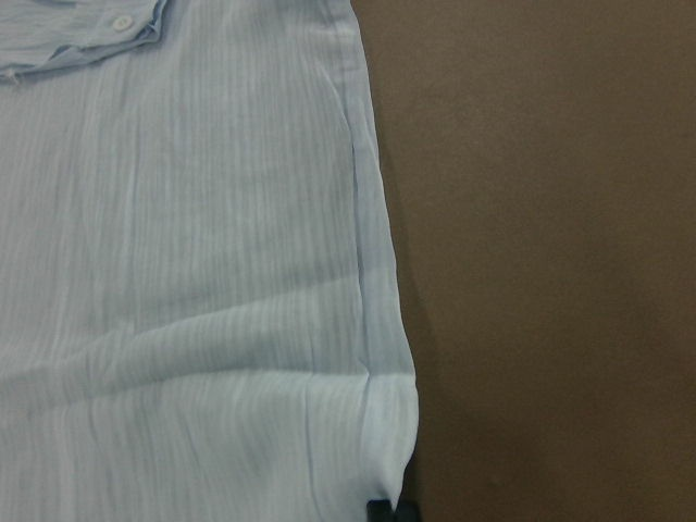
is the spot at (412,392) closer than 0.36 meters to the camera
(yes/no) Answer: yes
How far back from the lens is the spot at (671,449)? A rough figure will do. Answer: approx. 0.18 meters
is the spot at (674,84) closer than 0.5 meters to the camera
(yes/no) Answer: yes
